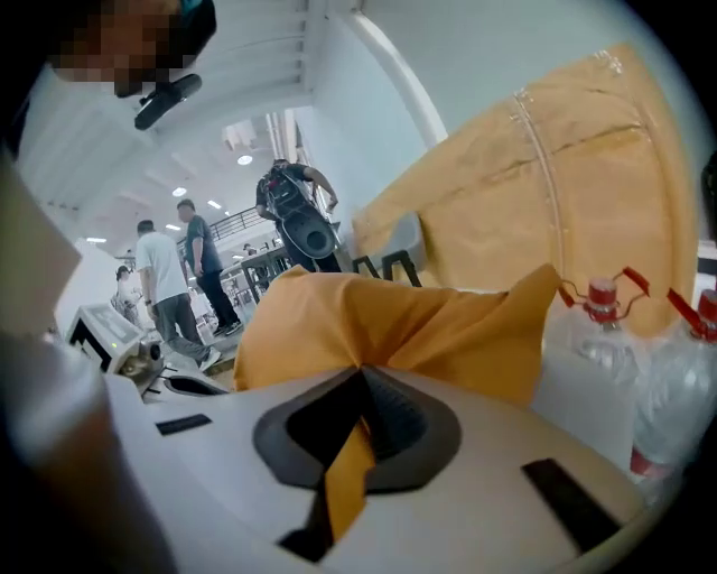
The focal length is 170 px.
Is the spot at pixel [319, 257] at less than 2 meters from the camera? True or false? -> true
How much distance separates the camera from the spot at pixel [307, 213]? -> 1.23 meters
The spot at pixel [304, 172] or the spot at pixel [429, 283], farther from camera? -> the spot at pixel [304, 172]
